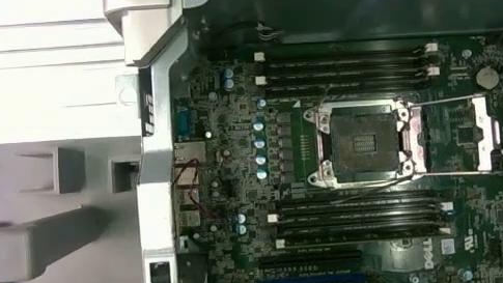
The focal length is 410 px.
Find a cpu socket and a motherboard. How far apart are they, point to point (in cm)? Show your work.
Cpu socket: pixel (368, 138), depth ≈ 35.8 cm
Motherboard: pixel (347, 173), depth ≈ 35.6 cm
Difference across the image ≈ 3.6 cm
Depth difference = 35.8 - 35.6 = 0.2 cm
Total distance = sqrt(difference across the image^2 + depth difference^2) = sqrt(3.6^2 + 0.2^2) = 3.6 cm
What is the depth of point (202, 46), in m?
0.343
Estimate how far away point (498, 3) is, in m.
0.291
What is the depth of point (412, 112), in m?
0.356
